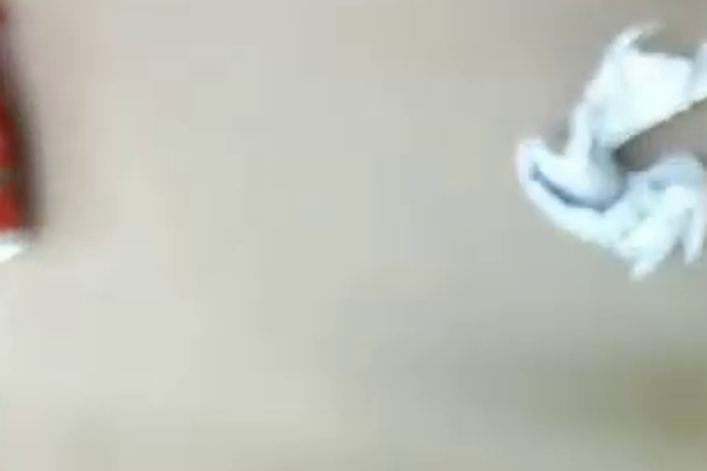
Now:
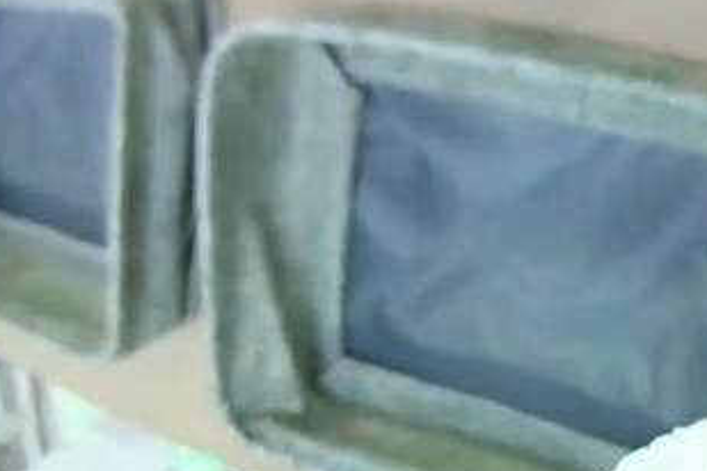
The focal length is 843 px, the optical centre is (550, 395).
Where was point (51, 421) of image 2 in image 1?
out of view
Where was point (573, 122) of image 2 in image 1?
out of view
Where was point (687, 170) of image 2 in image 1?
out of view
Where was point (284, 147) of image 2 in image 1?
out of view
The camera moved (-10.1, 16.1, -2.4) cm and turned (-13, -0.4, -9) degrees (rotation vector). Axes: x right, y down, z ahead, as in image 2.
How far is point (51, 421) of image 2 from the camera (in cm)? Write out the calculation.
In image 1: out of view, so can't triangulate
Depth by eye ≈ 201.3 cm
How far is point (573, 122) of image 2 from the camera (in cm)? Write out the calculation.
In image 1: out of view, so can't triangulate
Depth by eye ≈ 37.0 cm
